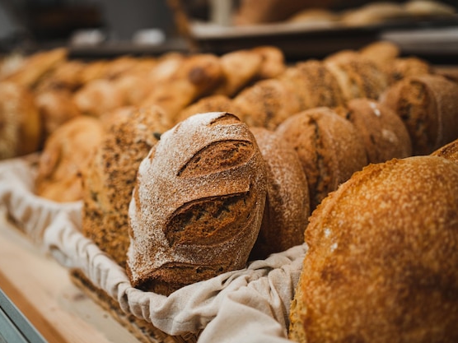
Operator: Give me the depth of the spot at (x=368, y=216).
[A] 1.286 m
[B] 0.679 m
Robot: B
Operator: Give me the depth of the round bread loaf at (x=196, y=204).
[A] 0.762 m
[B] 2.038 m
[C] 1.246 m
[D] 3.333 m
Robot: A
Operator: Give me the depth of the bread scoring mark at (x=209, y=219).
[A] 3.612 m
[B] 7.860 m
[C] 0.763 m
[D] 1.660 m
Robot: C
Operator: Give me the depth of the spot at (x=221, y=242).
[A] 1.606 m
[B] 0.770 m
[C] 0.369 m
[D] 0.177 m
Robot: B
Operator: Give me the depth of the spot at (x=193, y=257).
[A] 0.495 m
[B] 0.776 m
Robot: B
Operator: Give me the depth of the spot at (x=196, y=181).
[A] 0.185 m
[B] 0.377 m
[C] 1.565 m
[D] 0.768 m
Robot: D
